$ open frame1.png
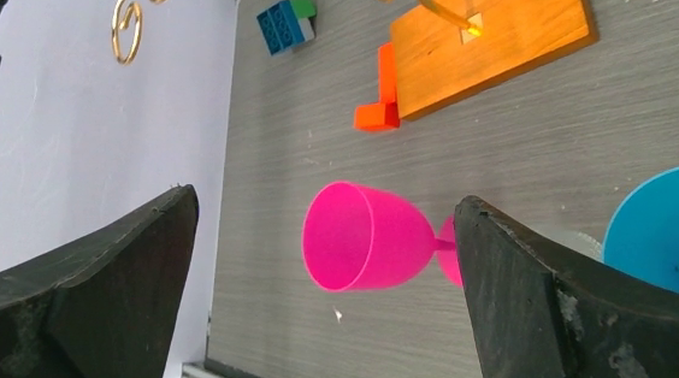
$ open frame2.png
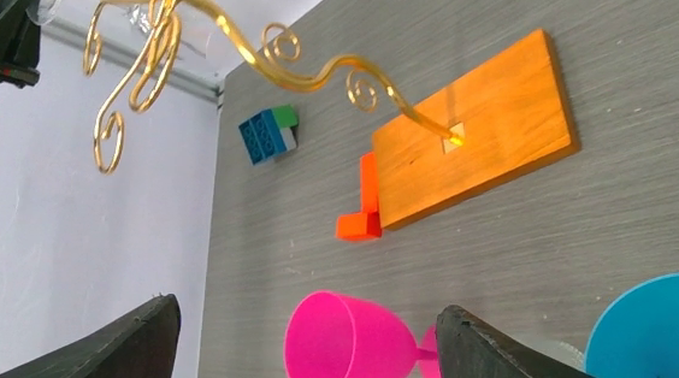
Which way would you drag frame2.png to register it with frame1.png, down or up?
up
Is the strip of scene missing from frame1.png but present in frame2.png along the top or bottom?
top
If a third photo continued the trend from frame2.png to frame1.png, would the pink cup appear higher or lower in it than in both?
higher
